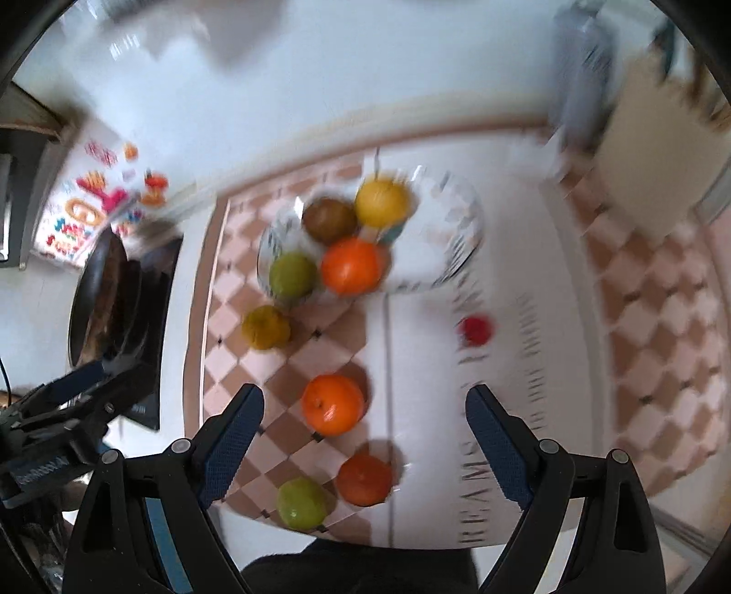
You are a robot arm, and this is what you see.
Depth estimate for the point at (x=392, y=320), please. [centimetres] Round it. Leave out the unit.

30

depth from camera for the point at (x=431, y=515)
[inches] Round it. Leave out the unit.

9

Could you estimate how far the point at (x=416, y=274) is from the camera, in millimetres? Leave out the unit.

296

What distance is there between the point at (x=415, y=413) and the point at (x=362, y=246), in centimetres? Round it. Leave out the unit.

18

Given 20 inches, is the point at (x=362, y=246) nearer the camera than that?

Yep

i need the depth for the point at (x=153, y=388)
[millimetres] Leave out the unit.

122

